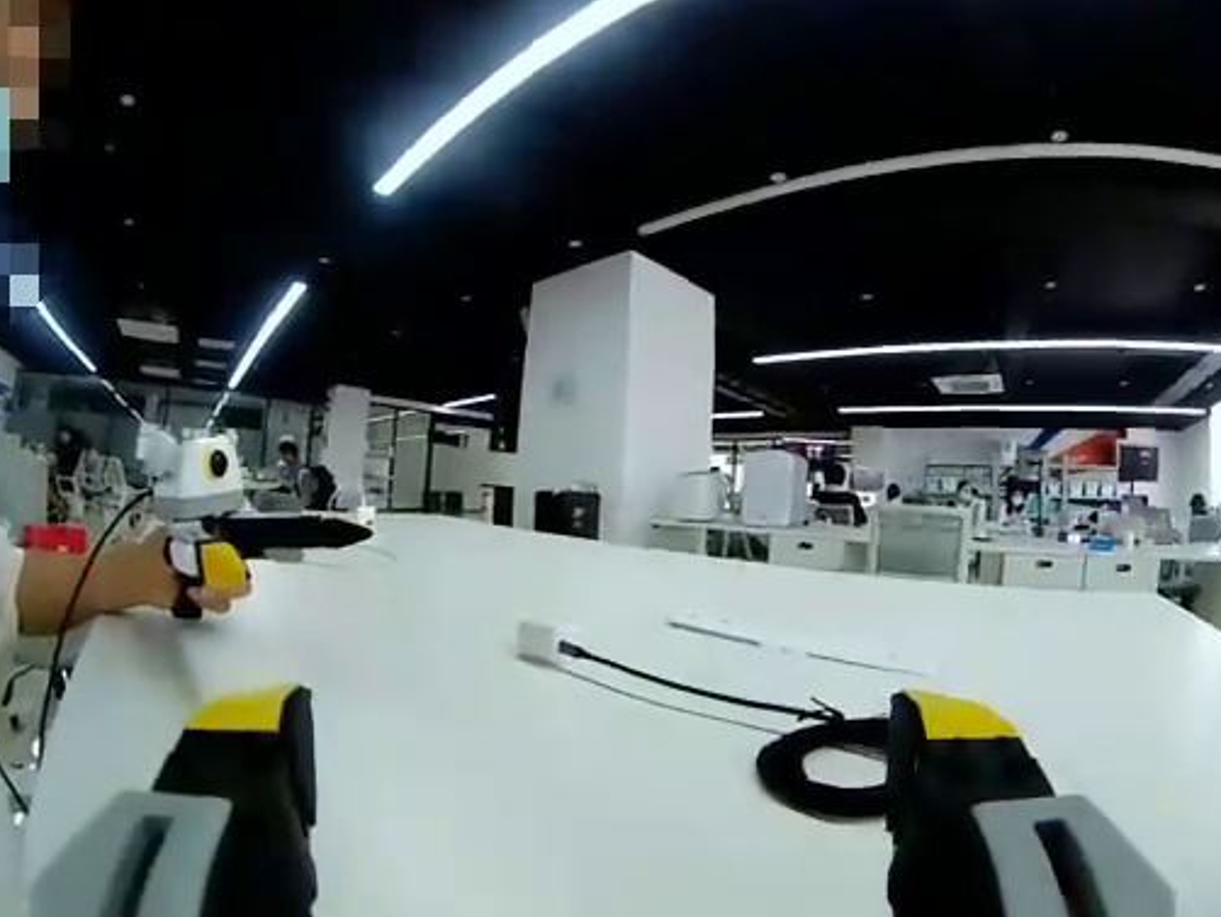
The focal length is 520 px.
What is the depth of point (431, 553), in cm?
100.6
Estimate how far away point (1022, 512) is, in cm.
409.8
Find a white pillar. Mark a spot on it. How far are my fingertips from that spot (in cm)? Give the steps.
Where the fingertips would meet: at (644, 686), depth ≈ 12.8 cm
White pillar: at (616, 363), depth ≈ 333.4 cm
Ahead = object depth - fingertip depth = 333.4 - 12.8 = 320.6 cm
Right of the fingertips ≈ 8.5 cm
Down from the fingertips ≈ -79.8 cm
Total distance = sqrt(ahead^2 + right^2 + down^2) = sqrt(320.6^2 + 8.5^2 + (-79.8)^2) = 330.5 cm
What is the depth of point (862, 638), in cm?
49.2
